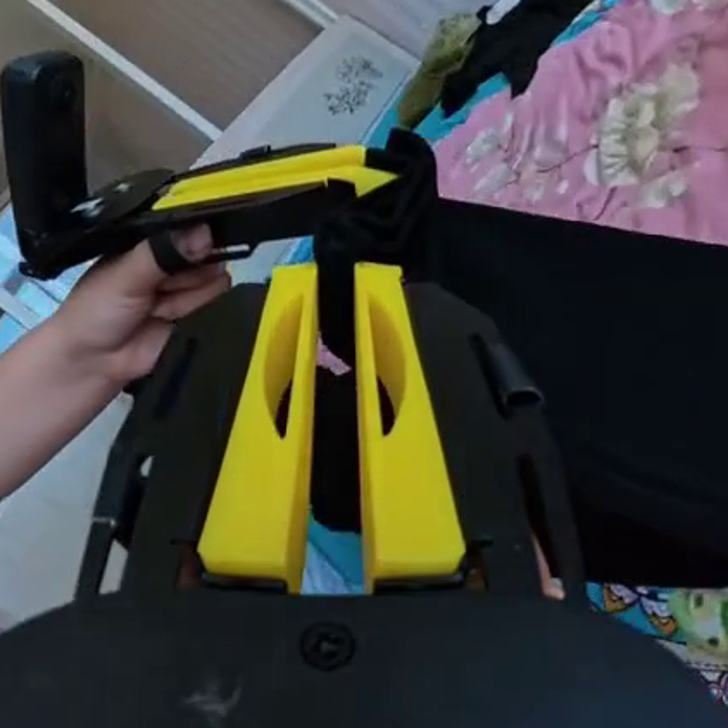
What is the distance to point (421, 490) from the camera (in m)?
0.073

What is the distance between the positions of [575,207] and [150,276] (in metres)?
0.479

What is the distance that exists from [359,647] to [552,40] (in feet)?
3.729

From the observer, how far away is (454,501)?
71 mm

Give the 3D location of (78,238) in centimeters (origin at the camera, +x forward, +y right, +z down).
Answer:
(19.6, -13.5, -5.5)

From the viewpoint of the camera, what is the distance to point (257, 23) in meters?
2.016

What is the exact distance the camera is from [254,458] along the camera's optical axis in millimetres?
75

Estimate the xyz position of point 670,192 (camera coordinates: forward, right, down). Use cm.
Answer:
(37.1, 28.3, -14.2)

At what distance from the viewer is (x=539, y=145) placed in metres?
0.676

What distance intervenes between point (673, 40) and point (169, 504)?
2.345ft

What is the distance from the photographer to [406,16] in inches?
76.09

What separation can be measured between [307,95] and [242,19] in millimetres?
692

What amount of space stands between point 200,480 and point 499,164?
32.70 inches

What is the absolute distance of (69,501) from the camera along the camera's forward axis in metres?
1.568

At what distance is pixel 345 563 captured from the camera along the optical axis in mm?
640

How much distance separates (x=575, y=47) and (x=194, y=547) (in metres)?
0.941

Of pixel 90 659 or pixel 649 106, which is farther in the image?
pixel 649 106

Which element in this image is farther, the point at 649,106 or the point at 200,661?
the point at 649,106

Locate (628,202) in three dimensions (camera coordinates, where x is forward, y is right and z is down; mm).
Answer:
(423, 268, -149)

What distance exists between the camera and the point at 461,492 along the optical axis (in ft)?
0.237
